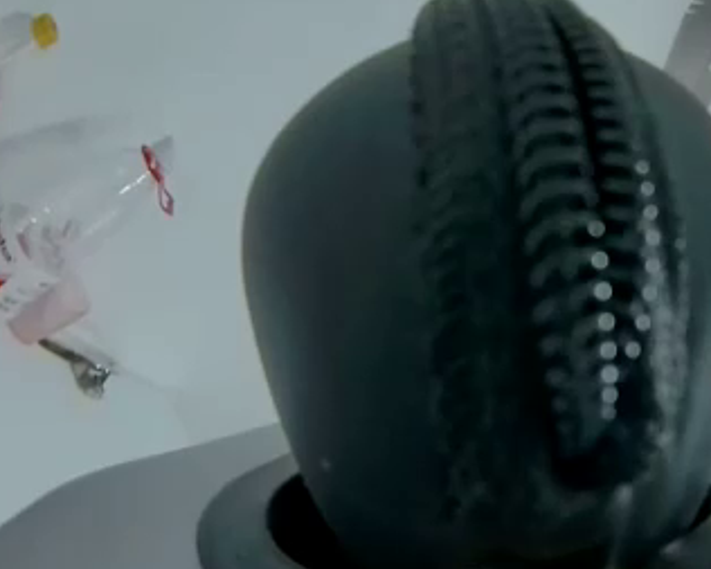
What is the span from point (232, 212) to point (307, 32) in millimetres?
276

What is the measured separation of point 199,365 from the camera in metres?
0.737

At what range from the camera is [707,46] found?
2.532ft

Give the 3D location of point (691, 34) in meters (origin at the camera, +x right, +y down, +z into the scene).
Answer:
(1.403, -1.139, 0.745)

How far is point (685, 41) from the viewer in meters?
0.763

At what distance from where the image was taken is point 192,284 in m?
0.585

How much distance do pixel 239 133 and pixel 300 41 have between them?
0.464 feet

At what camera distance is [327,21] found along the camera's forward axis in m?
0.374

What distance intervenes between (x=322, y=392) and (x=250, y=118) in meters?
0.459

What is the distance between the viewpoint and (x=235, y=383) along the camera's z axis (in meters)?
0.853

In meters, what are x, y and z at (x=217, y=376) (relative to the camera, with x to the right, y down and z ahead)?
(-0.312, 0.204, 0.794)

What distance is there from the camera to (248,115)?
43.0cm

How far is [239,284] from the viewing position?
644 millimetres

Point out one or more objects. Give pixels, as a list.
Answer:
- zipper (556, 250)
- case (379, 340)
